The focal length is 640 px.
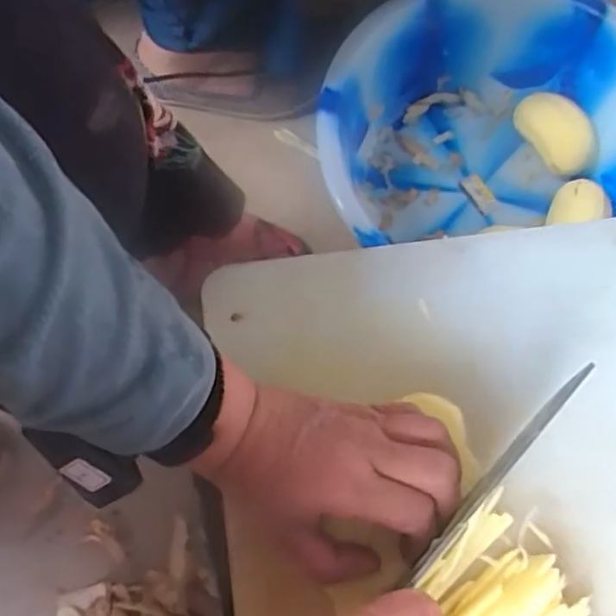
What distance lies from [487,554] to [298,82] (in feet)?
1.73

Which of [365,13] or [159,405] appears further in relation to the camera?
[365,13]

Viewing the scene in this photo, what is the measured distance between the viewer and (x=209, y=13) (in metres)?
0.51

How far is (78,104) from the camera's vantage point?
30.3cm

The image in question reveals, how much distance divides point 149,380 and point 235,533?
4.96 inches

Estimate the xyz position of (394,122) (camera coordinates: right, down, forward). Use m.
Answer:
(0.102, -0.219, 0.757)

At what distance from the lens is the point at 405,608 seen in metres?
0.27

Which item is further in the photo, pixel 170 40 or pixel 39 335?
pixel 170 40

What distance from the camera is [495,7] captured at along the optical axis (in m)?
0.67

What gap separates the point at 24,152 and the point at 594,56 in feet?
2.11

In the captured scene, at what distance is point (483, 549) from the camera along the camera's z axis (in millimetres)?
369

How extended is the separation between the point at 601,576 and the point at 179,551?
38.1 centimetres

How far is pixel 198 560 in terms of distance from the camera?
23.90 inches

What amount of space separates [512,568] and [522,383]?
106 millimetres

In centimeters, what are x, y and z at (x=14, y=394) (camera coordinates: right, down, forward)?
(-11.3, 3.3, 24.6)

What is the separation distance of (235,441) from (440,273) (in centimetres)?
17.2

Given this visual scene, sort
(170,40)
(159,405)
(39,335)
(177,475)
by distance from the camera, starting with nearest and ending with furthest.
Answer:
1. (39,335)
2. (159,405)
3. (170,40)
4. (177,475)

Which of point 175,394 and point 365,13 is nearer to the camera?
point 175,394

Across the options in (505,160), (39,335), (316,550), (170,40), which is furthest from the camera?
(505,160)

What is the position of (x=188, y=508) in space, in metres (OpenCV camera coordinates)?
(-0.119, 0.201, 0.641)

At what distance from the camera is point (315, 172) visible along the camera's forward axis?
738 millimetres

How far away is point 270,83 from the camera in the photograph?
0.70 metres

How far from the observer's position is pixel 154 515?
63.4 centimetres
